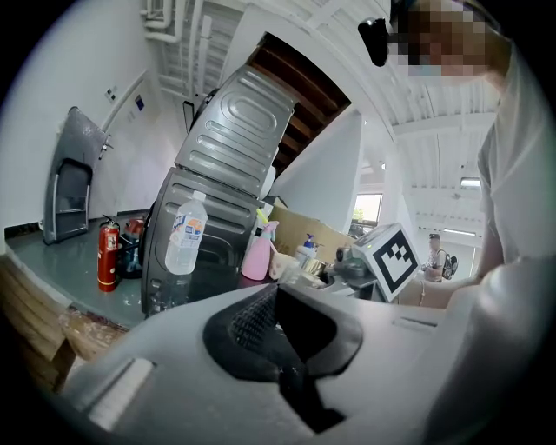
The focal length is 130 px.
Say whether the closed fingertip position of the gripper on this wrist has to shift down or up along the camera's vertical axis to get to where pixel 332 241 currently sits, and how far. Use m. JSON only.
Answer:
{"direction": "down", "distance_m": 0.057}

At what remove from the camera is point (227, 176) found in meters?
0.64

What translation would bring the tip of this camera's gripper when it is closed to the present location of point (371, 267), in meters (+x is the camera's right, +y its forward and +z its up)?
(0.088, 0.003, 0.006)

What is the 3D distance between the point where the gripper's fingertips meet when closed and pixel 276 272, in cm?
36.2

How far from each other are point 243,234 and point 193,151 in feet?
1.65

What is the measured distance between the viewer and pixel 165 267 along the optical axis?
51.4 cm

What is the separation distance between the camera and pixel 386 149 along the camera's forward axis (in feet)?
5.06

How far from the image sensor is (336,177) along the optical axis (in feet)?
4.44

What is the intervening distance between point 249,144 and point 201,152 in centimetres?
26.3

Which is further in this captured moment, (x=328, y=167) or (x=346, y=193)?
(x=328, y=167)

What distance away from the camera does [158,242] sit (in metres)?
0.50

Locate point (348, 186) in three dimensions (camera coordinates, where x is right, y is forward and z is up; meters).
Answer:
(0.711, 1.195, 0.345)

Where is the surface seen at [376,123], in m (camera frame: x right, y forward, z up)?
(1.288, 1.229, 1.267)

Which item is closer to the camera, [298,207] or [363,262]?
[363,262]

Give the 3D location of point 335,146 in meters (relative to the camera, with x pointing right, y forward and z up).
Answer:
(0.749, 1.478, 0.963)

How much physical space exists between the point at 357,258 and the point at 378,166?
2.83 meters

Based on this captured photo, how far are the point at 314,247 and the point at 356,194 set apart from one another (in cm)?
97.6

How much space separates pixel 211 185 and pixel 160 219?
0.30m

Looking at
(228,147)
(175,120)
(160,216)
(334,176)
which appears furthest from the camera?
(175,120)

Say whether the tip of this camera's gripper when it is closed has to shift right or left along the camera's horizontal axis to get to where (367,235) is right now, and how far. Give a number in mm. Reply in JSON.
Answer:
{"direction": "right", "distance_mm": 124}

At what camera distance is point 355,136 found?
48.66 inches

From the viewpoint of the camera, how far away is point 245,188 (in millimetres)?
694

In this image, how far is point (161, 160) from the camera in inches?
83.22

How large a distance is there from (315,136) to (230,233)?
70.91 inches

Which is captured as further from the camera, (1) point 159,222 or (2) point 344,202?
(2) point 344,202

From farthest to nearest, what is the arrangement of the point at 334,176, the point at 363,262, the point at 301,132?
1. the point at 301,132
2. the point at 334,176
3. the point at 363,262

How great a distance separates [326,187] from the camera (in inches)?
57.17
